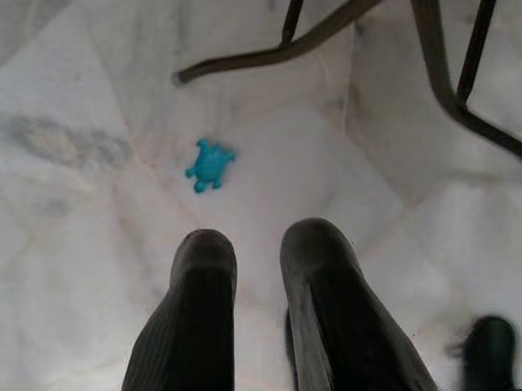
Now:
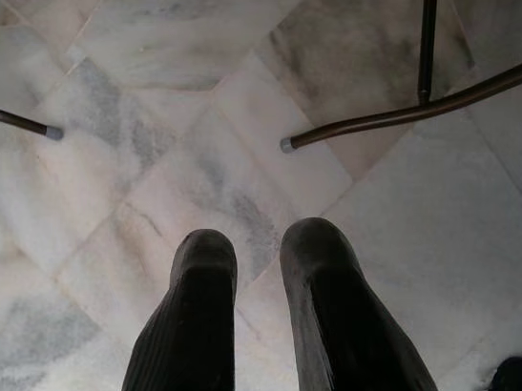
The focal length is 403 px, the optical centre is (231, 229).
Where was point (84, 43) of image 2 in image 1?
out of view
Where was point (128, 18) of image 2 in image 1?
out of view
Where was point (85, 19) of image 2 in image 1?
out of view
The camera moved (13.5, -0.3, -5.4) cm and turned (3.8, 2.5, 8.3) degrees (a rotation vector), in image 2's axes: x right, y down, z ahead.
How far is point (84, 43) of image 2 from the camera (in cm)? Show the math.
Same point in image 1: out of view, so can't triangulate
Depth by eye ≈ 81.6 cm
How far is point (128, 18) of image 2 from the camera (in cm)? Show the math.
Same point in image 1: out of view, so can't triangulate
Depth by eye ≈ 80.5 cm
